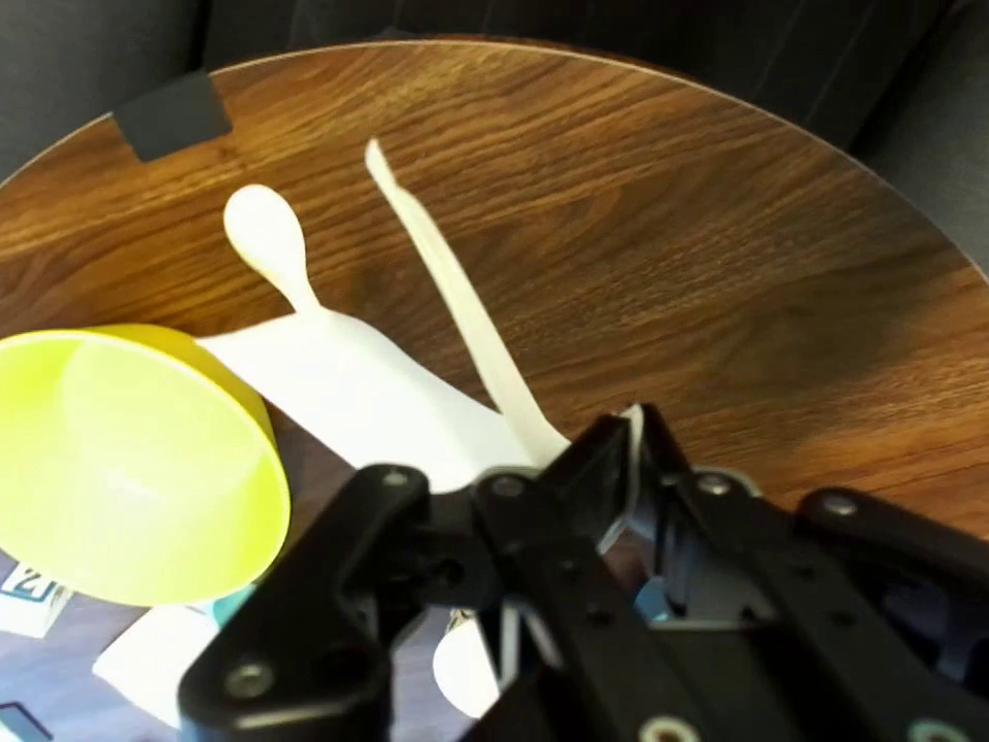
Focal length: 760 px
Does the width of the spoon located at (262, 225) exceed 5.7 cm?
no

Quick question, how long is the spoon located at (262, 225)? (in centimeters)
7.0 cm

